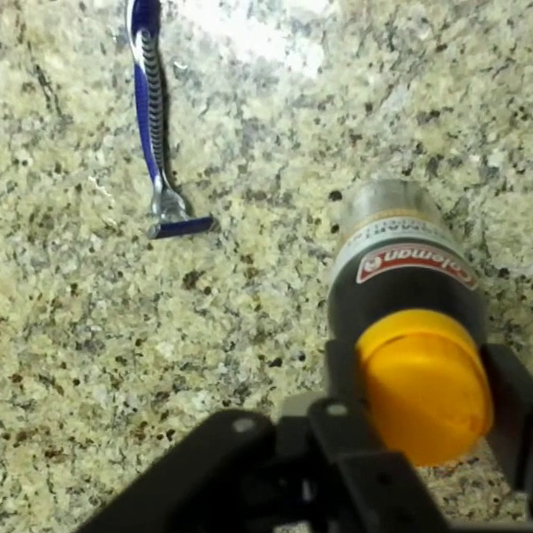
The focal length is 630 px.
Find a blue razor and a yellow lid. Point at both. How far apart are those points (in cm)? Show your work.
Blue razor: at (176, 224), depth ~ 31.6 cm
Yellow lid: at (432, 408), depth ~ 15.0 cm
Gap across the image ~ 11.7 cm
Depth gap = 31.6 - 15.0 = 16.6 cm
Total distance = sqrt(gap across the image**2 + depth gap**2) = sqrt(11.7**2 + 16.6**2) = 20.3 cm
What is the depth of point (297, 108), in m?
0.321
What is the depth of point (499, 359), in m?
0.157
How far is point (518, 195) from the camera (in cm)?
32.4
